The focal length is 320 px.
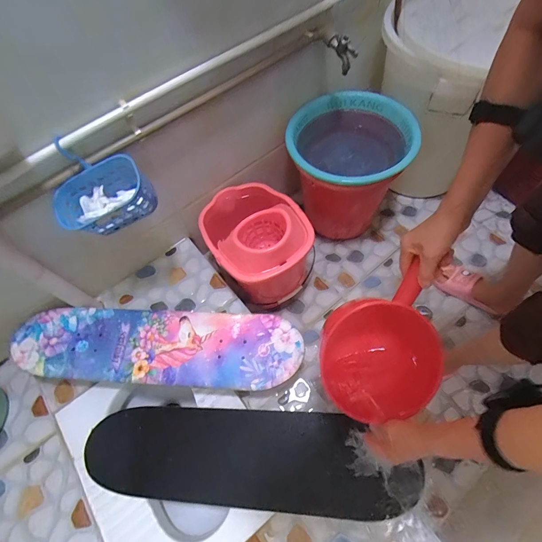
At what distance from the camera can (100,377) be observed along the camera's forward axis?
32.78 inches

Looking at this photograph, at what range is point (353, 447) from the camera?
2.134 feet

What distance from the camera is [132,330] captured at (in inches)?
34.70

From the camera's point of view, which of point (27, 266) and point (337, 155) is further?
point (337, 155)

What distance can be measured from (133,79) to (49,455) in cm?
95.8

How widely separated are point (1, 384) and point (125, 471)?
0.471 metres

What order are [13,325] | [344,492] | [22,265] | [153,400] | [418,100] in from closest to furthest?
1. [344,492]
2. [22,265]
3. [13,325]
4. [153,400]
5. [418,100]

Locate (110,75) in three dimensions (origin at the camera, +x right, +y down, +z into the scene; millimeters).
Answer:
(-334, -407, 664)

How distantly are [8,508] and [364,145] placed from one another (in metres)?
1.370

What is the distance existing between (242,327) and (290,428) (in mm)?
269

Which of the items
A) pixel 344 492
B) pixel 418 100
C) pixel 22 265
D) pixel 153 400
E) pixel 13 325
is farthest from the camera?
pixel 418 100

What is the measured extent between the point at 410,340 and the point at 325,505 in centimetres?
38.5

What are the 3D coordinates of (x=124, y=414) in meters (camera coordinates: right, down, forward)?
(-0.380, 0.373, 0.826)

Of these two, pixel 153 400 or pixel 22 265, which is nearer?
pixel 22 265

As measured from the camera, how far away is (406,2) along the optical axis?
902 millimetres

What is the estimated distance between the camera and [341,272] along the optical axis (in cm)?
115.3

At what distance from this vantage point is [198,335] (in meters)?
0.854

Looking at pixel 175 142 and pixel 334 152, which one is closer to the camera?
pixel 175 142

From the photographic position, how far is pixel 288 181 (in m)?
1.256

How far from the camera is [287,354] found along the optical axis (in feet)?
2.614

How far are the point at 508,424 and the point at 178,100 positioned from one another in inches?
32.56

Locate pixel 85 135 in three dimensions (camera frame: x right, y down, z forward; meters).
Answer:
(-0.373, -0.272, 0.640)

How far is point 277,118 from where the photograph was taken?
3.266 ft
